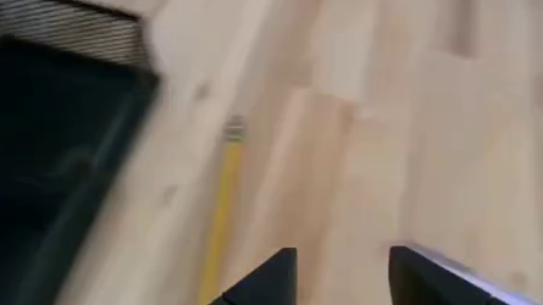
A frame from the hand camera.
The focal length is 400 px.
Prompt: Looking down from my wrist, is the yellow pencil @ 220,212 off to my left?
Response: Yes

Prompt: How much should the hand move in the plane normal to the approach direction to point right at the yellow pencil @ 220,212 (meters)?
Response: left 0.062 and down 0.031

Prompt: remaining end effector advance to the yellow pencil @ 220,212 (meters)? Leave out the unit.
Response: 0.114

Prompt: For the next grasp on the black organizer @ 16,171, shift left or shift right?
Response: left

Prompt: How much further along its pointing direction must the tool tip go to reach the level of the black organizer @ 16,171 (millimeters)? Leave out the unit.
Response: 105

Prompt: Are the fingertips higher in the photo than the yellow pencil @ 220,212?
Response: No

